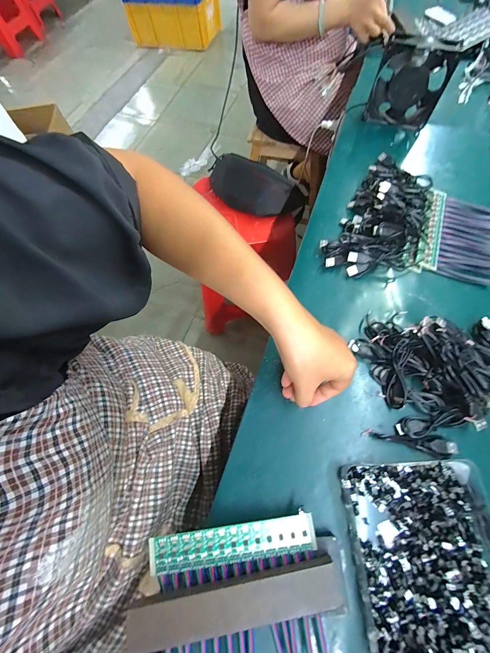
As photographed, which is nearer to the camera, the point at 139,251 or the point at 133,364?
the point at 139,251

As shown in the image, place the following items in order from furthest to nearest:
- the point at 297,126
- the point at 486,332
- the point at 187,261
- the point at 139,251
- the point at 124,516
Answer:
the point at 297,126, the point at 486,332, the point at 124,516, the point at 187,261, the point at 139,251

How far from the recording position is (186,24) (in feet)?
6.29

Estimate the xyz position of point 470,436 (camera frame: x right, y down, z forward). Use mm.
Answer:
(263, 129, 319)

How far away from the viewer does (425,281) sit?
0.41m

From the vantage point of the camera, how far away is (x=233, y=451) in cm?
32.4

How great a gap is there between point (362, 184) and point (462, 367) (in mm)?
336

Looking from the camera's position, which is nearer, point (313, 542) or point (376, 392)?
point (313, 542)

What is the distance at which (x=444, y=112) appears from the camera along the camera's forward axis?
57.1cm

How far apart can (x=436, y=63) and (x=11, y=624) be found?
854mm

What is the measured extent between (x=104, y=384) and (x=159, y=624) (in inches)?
9.06

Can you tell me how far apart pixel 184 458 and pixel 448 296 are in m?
0.45

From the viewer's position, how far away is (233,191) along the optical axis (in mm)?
749

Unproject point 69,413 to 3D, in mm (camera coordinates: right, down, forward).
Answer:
(-146, 72, 226)

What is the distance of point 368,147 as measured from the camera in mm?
526

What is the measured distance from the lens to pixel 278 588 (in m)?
0.24

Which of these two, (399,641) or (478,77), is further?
(478,77)

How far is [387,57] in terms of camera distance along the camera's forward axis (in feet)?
1.56

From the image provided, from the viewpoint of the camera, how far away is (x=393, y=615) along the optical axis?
0.26 meters

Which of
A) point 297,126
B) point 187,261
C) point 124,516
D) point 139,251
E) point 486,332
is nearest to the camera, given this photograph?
point 139,251

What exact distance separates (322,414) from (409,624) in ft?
0.64

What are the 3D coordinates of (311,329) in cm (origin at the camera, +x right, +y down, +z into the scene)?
(6.3, 0.3, 25.9)

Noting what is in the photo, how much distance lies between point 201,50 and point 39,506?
9.482 ft
